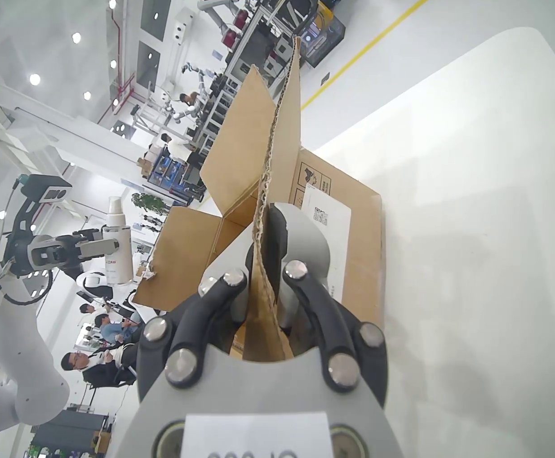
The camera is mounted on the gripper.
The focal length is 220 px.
**Question:** Quick one: depth of the spot at pixel x=323, y=344, in m?
**Answer:** 0.065 m.

**Question:** What depth does the camera see the spot at pixel x=193, y=342 at, in m?
**Answer:** 0.062 m.

**Question:** Of the spot at pixel x=252, y=349 and the spot at pixel x=335, y=67, which lies nearer to the camera?
**Answer:** The spot at pixel x=252, y=349.

**Question:** Estimate depth: the spot at pixel x=233, y=304. Use m.
**Answer:** 0.082 m.

**Question:** Depth of the spot at pixel x=364, y=144 from the viewer, in m?
**Answer:** 0.435 m.

**Question:** Looking at this photo, what's the depth of the spot at pixel x=342, y=94, in m?
**Answer:** 1.886 m.

